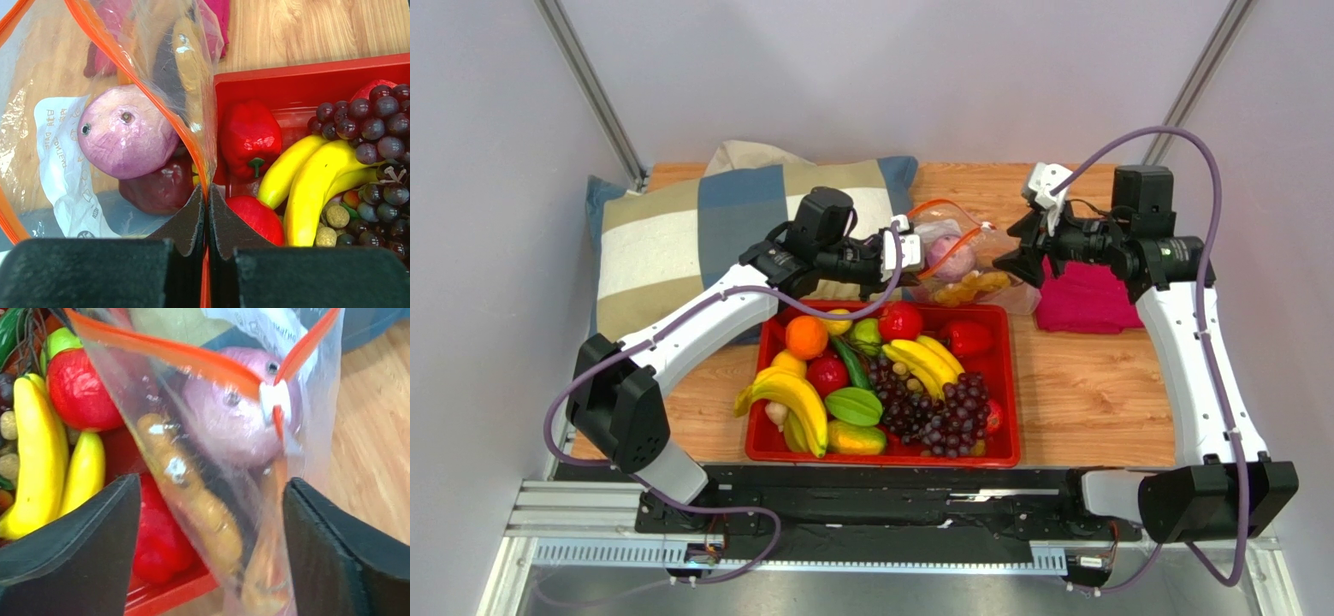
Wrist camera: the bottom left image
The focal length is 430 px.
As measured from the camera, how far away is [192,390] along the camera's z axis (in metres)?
0.191

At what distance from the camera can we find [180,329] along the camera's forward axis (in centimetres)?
37.3

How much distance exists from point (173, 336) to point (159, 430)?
188 mm

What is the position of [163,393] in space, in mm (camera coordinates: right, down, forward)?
(-19, -32, 201)

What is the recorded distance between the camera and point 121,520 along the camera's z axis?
125mm

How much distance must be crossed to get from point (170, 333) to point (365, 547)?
0.323 m

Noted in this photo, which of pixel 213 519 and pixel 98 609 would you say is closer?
pixel 98 609

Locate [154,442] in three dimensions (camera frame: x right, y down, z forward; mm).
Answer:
(-25, -10, 216)

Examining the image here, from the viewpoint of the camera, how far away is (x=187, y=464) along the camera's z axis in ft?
0.696

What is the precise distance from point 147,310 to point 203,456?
22.7 centimetres

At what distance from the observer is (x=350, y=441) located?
0.488 metres

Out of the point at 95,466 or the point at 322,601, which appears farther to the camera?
the point at 95,466

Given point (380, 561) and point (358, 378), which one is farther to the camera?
point (358, 378)

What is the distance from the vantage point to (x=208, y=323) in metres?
0.366

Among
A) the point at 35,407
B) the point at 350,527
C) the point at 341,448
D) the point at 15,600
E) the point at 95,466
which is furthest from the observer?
the point at 341,448

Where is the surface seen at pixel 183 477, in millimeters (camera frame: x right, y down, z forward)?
(-10, 8, 216)

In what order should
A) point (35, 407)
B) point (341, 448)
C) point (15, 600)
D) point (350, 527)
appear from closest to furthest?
point (15, 600), point (350, 527), point (35, 407), point (341, 448)

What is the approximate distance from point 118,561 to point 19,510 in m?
0.256

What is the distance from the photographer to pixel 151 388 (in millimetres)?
203

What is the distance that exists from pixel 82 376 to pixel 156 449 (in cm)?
14.7

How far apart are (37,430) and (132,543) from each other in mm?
224

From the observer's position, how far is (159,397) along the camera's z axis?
20.3cm

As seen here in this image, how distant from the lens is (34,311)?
390 mm
